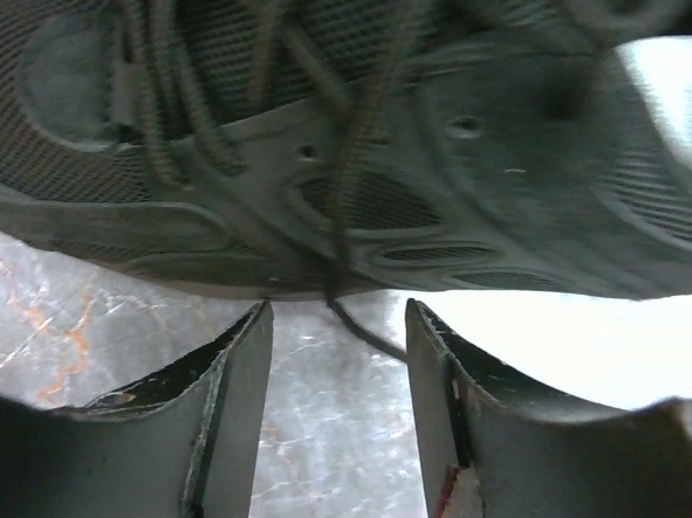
How far does the spot at column 418, row 267 lie from the point of view of this shot? No need to be exact. Reply in plain English.

The depth is 112 mm.

Figure out whether the spot at column 467, row 87 or the spot at column 577, row 256 is nearer the camera. Reply in plain English.

I'd say the spot at column 467, row 87.

Depth reading at the spot at column 227, row 275? No need to be exact. Reply in plain English.

Somewhere near 128 mm.

